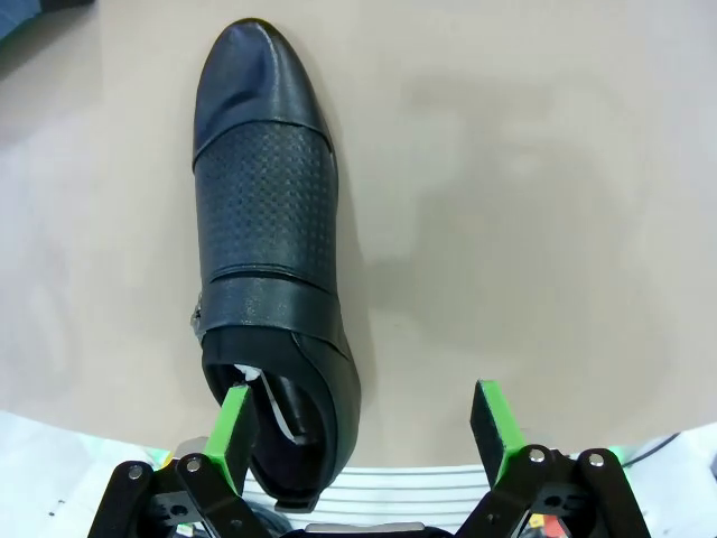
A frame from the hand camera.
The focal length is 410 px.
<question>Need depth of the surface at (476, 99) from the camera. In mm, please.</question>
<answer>208</answer>
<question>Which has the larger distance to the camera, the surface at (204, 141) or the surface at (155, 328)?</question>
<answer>surface at (155, 328)</answer>
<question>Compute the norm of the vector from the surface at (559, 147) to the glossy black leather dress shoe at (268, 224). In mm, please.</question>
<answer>169</answer>
